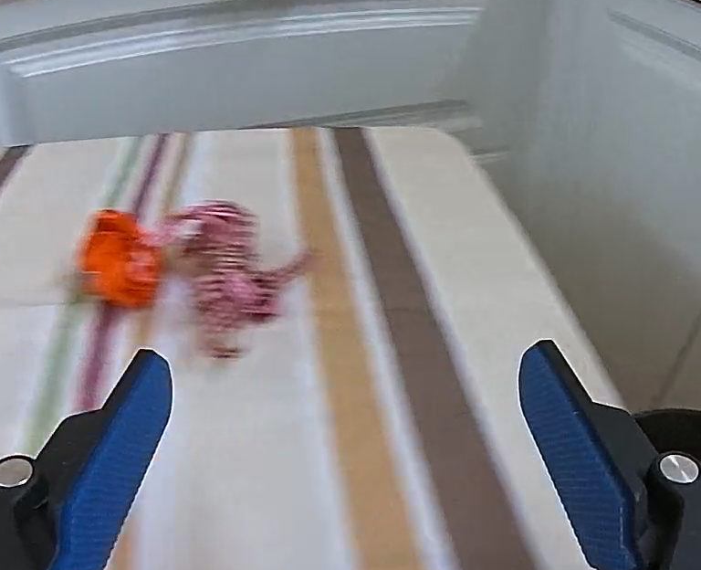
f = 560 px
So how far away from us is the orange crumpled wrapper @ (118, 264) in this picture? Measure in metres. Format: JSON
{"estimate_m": 0.255}

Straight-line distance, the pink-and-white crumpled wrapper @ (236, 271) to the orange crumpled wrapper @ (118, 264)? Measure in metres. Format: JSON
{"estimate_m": 0.059}

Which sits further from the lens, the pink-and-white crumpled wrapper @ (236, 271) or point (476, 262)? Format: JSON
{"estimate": "point (476, 262)"}

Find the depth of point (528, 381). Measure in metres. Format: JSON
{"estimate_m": 0.115}

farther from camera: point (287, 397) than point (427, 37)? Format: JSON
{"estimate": false}

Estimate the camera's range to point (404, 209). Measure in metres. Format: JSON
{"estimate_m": 0.347}

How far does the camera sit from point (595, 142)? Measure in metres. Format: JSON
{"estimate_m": 0.710}

